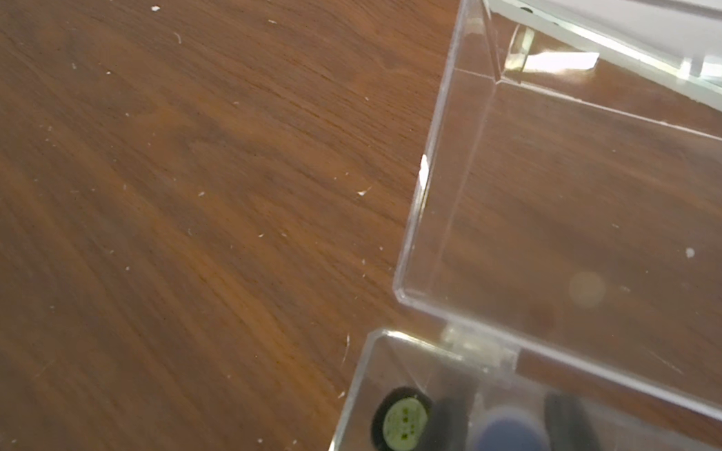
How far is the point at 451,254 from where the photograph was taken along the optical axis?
0.853ft

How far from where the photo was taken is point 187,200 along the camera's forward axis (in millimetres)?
314

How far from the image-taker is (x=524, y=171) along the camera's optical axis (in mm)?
273

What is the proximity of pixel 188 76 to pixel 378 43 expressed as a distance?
0.138 metres

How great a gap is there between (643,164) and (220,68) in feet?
1.001

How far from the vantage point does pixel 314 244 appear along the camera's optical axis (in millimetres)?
282

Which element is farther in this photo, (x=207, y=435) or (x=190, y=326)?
(x=190, y=326)

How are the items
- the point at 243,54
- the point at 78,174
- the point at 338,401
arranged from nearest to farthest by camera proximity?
the point at 338,401 → the point at 78,174 → the point at 243,54

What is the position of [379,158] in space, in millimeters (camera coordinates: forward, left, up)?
(300, -14, 40)

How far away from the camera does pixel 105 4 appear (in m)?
0.426

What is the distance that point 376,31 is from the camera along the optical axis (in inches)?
14.12

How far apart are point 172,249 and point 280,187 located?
64mm

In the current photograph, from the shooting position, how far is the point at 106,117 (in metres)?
0.360

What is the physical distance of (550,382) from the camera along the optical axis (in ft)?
0.704

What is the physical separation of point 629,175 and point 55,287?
32.7 centimetres

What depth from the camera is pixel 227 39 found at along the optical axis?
1.249 feet

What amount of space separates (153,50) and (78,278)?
0.171m

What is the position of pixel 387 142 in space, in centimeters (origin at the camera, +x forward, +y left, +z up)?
(30.5, -1.9, 5.1)

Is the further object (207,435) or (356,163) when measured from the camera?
(356,163)

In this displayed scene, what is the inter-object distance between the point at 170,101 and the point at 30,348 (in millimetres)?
155

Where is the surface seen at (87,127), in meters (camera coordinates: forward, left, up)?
(0.358, 0.174, 0.065)

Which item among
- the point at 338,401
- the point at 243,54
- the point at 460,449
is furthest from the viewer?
the point at 243,54

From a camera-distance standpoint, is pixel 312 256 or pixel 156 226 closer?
pixel 312 256
